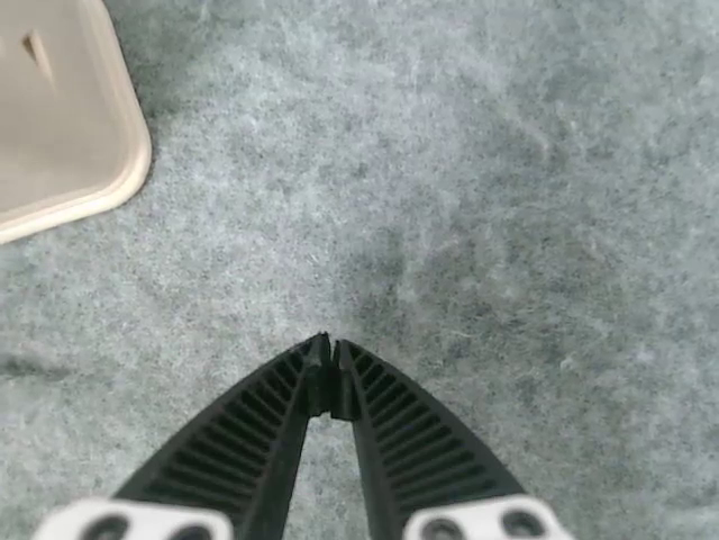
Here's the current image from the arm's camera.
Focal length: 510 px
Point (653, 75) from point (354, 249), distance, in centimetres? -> 9.9 cm
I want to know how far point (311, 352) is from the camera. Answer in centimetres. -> 12.4 cm
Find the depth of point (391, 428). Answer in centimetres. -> 9.8 cm
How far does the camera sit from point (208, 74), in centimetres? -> 15.2 cm
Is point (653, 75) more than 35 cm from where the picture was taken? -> nope
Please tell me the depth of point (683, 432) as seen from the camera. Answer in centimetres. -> 14.4 cm
